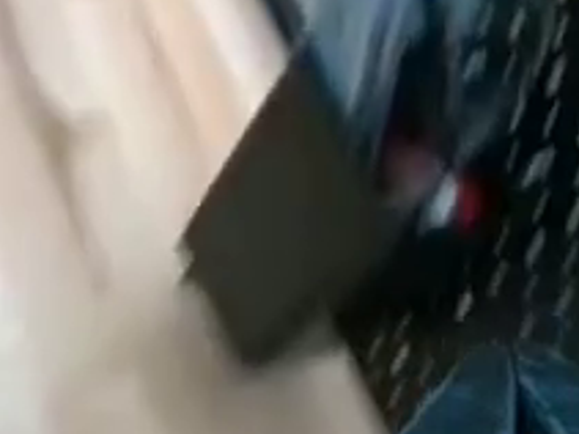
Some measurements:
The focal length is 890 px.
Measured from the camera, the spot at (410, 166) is 32 cm away.
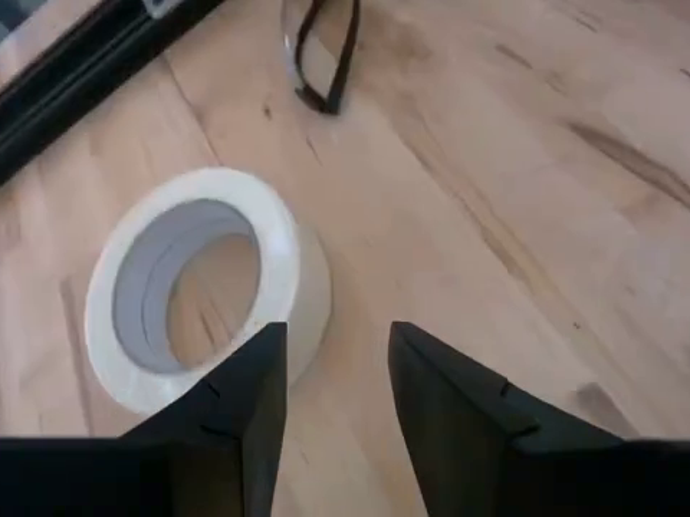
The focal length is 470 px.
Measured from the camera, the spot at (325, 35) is 27 cm away.
